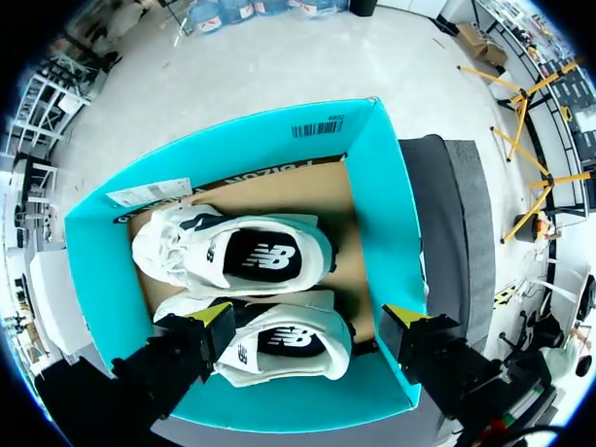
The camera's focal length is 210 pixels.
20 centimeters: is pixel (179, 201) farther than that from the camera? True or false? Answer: True.
